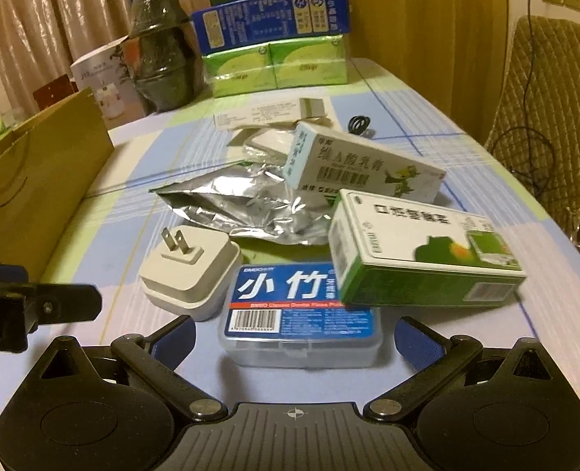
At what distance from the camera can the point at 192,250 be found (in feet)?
0.653

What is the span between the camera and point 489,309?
16.6cm

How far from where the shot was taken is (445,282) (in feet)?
0.451

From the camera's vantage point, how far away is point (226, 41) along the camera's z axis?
1.549 ft

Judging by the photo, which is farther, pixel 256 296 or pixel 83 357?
pixel 256 296

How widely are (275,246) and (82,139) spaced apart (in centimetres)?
35.7

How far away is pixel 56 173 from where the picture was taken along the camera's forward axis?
297 mm

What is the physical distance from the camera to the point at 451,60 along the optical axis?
663 millimetres

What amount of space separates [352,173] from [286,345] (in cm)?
11.2

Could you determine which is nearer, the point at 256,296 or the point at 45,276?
the point at 256,296

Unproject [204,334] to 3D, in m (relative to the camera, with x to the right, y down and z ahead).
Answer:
(-0.056, 0.064, 0.188)

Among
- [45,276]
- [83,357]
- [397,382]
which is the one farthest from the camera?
[45,276]

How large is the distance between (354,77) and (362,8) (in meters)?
0.247

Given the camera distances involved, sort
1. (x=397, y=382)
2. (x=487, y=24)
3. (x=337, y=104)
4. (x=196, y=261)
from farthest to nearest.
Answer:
(x=487, y=24) > (x=337, y=104) > (x=196, y=261) > (x=397, y=382)

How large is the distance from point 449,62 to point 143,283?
2.899ft

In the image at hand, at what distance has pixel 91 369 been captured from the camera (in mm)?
61

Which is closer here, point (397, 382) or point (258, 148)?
point (397, 382)

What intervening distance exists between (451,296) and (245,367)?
4.89 inches

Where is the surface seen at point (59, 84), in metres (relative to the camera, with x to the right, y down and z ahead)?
(-0.497, -0.330, 0.459)

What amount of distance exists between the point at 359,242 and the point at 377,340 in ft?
0.160

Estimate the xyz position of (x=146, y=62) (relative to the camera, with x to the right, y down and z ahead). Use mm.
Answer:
(-278, -337, 475)

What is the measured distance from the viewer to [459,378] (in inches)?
2.64

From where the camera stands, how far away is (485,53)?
63.9cm
